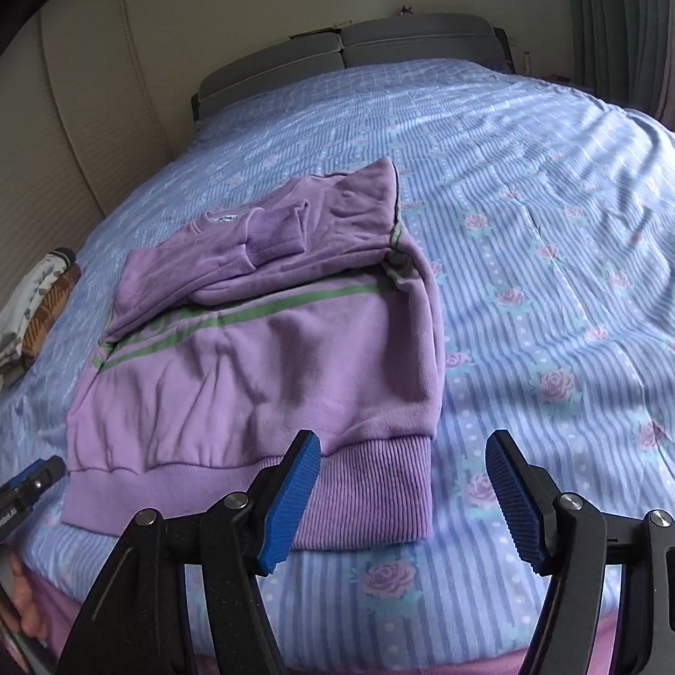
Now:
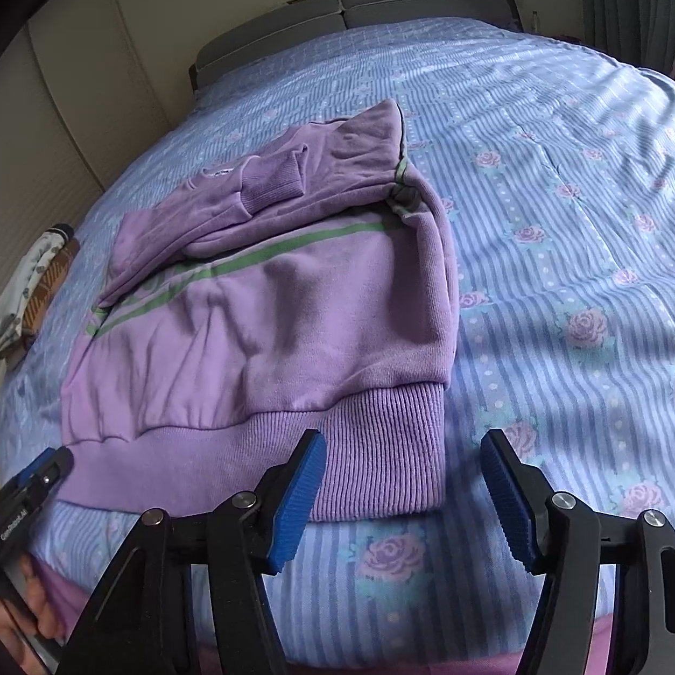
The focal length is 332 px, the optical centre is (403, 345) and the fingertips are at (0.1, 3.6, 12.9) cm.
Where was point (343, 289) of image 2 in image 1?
[343, 349]
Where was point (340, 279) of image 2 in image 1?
[340, 340]
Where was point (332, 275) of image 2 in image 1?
[333, 335]
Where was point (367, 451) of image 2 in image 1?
[366, 492]
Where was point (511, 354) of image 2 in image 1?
[489, 410]
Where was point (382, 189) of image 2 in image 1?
[378, 254]
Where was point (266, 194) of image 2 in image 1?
[269, 249]
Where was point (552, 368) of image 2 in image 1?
[524, 421]
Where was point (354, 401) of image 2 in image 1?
[354, 449]
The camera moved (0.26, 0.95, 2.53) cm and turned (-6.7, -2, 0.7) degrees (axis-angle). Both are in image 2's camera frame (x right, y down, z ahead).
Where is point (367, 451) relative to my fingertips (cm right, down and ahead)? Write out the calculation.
Match in image 1: (366, 492)
Lens distortion: too large to triangulate
Depth by eye: about 12.4 cm
Right of the camera: about -1.4 cm
Down from the camera: about 4.1 cm
From the fingertips = (right, down, depth) - fingertips = (-1.4, 4.1, 12.4) - (0.1, 3.6, 12.9) = (-1.5, 0.5, -0.5) cm
Would closing now pinch that exact spot? yes
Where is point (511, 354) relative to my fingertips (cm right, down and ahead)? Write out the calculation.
Match in image 1: (489, 410)
Lens distortion: small
Without the rotation = (489, 410) rotated by (6.7, 2, -0.7) degrees = (501, 370)
Disparity in y = 370 - 354 = 16 px
Pixels from centre = 370 - 345 = 25 px
Depth = (focal length * move down - pixels from centre * move ahead) / disparity = (332 * 0.95 - 25 * 2.53) / 16 = (315.4 - 63.25) / 16 = 252.15 / 16 = 15.8 cm
Right of the camera: about 5.4 cm
Down from the camera: about 0.5 cm
From the fingertips = (right, down, depth) - fingertips = (5.4, 0.5, 15.8) - (0.1, 3.6, 12.9) = (5.3, -3.1, 2.9) cm
Would closing now pinch that exact spot? no
